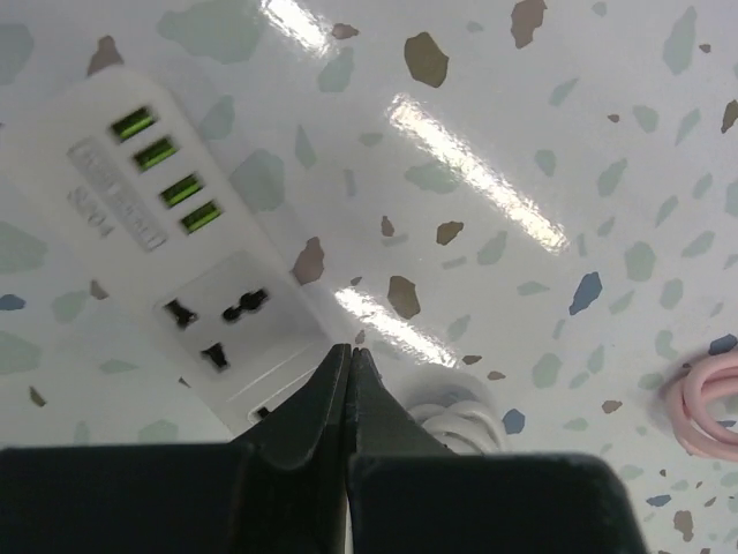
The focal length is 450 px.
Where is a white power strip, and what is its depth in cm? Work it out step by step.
Position in the image: (185, 266)
Edge pixels: (110, 294), (233, 190)
Apparent size = √((233 − 110)² + (294 − 190)²) = 161 px
True size ≈ 6.3 cm
Distance from the camera = focal length × true size / apparent size = 450 × 6.3 / 161 = 17.6 cm
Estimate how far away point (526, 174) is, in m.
0.18
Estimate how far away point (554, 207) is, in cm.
18.6
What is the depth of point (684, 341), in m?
0.22
